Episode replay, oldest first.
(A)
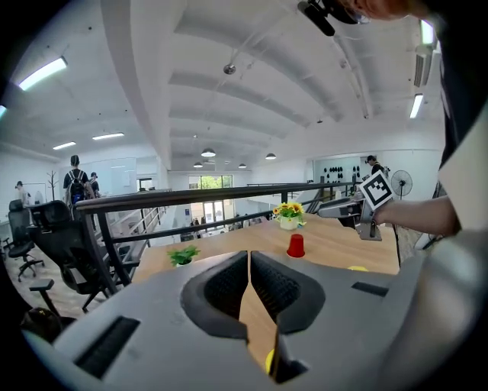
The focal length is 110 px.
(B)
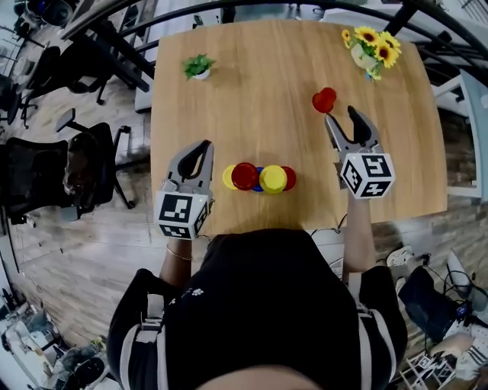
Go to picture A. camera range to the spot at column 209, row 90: 239cm
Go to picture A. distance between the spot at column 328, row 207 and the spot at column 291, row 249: 24cm
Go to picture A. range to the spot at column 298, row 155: 523cm
